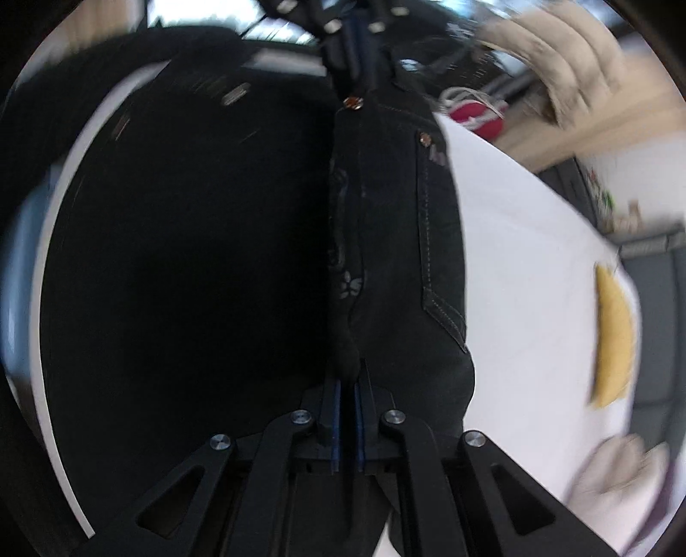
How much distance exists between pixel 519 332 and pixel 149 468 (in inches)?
15.73

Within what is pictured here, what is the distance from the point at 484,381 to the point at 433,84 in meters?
1.519

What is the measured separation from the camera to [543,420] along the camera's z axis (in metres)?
0.309

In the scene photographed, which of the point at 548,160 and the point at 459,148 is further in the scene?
the point at 548,160

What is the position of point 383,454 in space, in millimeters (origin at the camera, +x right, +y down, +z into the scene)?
(11, 46, 67)

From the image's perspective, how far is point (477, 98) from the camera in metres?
0.831

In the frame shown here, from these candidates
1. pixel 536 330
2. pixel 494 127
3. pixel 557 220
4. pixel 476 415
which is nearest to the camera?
pixel 476 415

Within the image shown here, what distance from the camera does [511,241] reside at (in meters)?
0.295

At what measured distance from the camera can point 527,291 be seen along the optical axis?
300mm

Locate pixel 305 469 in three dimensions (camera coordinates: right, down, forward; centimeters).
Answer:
(-1.1, 5.2, 6.6)

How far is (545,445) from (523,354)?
0.775 ft

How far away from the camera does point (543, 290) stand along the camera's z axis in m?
0.326

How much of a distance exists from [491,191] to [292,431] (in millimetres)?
353

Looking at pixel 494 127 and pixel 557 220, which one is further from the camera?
pixel 494 127

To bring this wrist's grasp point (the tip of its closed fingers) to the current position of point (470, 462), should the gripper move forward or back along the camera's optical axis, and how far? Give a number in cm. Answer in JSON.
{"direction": "back", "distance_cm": 7.1}

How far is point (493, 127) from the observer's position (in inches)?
35.78

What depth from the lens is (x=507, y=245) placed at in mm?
289

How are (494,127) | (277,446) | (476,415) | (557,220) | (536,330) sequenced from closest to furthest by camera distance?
(277,446) → (476,415) → (536,330) → (557,220) → (494,127)

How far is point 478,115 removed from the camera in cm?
86.7

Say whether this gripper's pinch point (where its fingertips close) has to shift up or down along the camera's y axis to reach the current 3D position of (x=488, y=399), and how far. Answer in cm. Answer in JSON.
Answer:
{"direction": "down", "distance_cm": 7.7}

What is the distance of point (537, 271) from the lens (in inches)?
12.67

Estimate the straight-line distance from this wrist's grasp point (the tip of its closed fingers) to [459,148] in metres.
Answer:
0.309

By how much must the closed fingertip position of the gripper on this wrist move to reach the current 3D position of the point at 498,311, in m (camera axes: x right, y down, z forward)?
(0.175, -0.020, 0.136)

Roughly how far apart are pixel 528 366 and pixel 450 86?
1.506m

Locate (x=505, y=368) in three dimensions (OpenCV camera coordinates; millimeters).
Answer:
(190, 85, 263)

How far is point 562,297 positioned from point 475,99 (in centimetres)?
103.4

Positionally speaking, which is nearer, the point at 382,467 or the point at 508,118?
the point at 382,467
